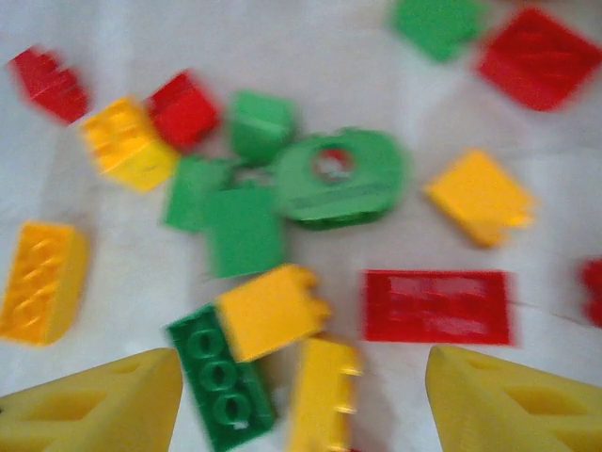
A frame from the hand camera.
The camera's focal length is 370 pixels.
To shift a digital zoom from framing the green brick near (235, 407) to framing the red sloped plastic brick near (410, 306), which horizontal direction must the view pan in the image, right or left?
right
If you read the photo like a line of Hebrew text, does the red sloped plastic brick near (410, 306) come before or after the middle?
before
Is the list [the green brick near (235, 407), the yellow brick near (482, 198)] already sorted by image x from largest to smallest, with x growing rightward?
no
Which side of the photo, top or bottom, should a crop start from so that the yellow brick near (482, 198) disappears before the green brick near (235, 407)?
top
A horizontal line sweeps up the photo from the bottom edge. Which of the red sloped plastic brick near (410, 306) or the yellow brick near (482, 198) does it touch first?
the red sloped plastic brick
